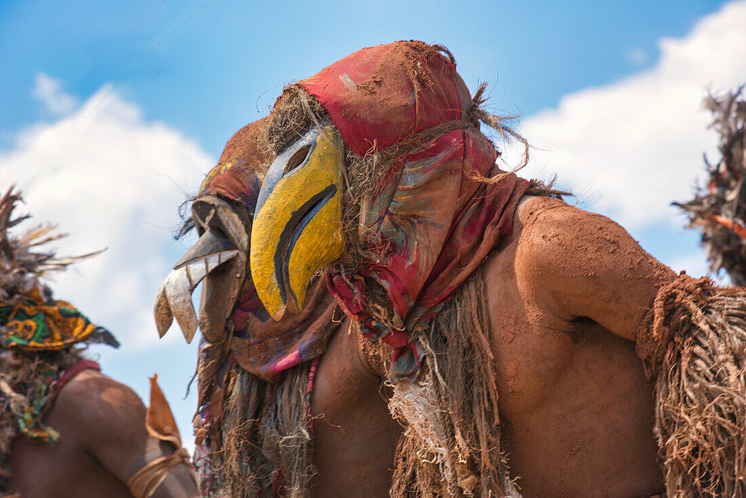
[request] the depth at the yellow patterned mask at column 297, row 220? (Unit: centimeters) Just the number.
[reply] 142.7
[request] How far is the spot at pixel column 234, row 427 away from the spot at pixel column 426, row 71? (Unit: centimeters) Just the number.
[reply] 61.5
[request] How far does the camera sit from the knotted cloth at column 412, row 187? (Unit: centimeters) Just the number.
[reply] 144.9
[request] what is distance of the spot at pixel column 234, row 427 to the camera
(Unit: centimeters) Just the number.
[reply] 171.2
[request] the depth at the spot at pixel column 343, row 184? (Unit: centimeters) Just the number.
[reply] 146.4
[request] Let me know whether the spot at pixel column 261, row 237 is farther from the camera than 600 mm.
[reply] yes
